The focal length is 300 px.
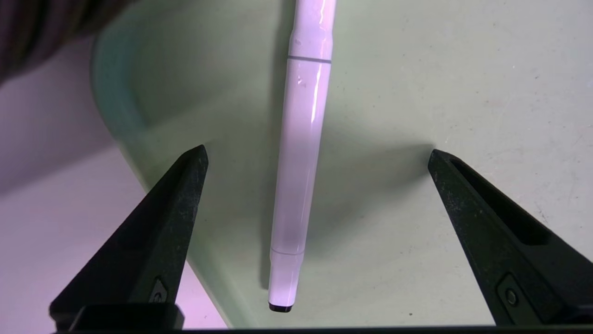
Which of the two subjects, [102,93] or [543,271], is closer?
[543,271]

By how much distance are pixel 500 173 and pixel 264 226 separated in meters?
0.108

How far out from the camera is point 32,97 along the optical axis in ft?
0.425

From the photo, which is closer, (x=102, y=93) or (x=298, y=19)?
(x=298, y=19)

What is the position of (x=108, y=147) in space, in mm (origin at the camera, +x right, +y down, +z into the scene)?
(-86, -10, 135)

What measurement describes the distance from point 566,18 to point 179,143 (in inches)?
6.29

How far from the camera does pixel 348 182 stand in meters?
0.134

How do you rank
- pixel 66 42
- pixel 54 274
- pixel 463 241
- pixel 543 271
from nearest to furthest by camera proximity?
pixel 543 271 < pixel 463 241 < pixel 66 42 < pixel 54 274

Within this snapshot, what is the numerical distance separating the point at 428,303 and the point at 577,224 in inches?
3.02

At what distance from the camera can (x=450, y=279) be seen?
5.85 inches

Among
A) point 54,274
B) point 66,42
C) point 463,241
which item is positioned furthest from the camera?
point 54,274

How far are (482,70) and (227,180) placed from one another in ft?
0.379

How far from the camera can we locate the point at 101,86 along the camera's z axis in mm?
125

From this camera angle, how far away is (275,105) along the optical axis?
12.4 cm

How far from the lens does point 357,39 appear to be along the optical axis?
0.115m

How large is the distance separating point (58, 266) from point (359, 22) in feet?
0.627

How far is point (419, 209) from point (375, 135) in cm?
4.2

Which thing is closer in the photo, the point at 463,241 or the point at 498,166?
the point at 463,241

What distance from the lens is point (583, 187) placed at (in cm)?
13.0

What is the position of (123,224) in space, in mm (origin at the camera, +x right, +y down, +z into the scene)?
(-47, 15, 81)

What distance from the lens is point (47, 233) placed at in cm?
15.2

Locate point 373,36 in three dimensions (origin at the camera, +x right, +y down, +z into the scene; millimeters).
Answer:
(30, -51, 115)

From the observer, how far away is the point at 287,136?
117 mm
